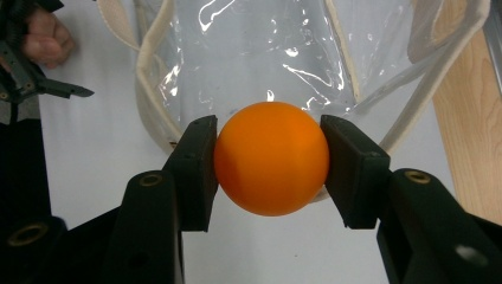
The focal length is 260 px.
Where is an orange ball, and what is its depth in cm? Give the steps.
Position in the image: (270, 149)
Edges: (214, 159), (328, 159)
Span in pixels = 328 - 214 = 114 px
True span ≈ 4.2 cm
Distance from the camera = focal length * true span / span in pixels = 260 * 4.2 / 114 = 9.6 cm
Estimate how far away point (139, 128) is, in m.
0.323
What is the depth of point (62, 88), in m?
0.240
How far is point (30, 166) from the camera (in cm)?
42.4
